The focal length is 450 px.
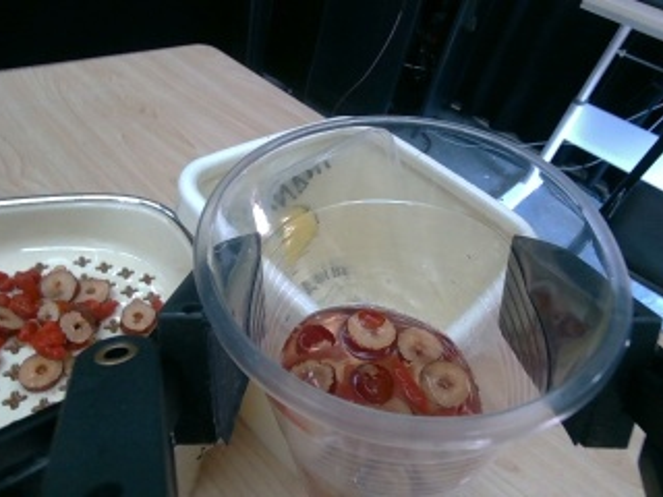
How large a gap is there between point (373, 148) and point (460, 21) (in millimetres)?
1521

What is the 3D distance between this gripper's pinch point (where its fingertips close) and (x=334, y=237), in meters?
0.030

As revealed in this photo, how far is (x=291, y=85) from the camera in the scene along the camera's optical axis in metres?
1.753

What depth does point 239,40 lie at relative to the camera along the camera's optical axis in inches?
58.71

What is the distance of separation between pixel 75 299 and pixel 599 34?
206.9 centimetres

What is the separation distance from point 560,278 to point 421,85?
1.868 m

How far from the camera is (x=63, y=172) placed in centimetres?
42.3

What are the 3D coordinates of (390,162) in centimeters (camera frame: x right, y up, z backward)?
(1.7, 2.4, -12.5)

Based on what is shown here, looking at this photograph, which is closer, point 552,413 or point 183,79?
point 552,413

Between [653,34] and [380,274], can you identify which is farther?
[653,34]

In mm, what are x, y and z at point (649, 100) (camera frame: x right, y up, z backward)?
(1186, 553, -1644)

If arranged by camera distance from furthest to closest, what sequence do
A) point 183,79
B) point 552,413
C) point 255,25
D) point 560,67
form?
point 560,67 → point 255,25 → point 183,79 → point 552,413

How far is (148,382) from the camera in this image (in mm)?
62

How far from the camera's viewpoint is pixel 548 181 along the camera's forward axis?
0.310 ft

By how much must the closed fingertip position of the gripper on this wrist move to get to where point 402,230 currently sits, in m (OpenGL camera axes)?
(0.012, 0.012, -0.029)

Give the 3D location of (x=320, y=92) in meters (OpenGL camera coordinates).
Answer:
(-0.042, 0.591, -1.700)

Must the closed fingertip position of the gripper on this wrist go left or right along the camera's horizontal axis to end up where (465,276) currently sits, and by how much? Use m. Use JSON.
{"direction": "right", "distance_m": 0.030}

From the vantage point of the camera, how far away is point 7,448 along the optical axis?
0.063 metres

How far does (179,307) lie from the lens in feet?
0.244

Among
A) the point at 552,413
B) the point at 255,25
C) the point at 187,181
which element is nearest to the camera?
the point at 552,413

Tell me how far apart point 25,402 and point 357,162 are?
0.158 meters

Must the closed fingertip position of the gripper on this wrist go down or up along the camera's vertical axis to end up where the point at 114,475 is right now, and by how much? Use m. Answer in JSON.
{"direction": "down", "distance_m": 0.018}

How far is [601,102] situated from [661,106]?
0.198 m

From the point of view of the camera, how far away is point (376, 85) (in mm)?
1604

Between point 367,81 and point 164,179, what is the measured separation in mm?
1283

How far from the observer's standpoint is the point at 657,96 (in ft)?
5.323

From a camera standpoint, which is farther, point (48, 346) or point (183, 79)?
point (183, 79)
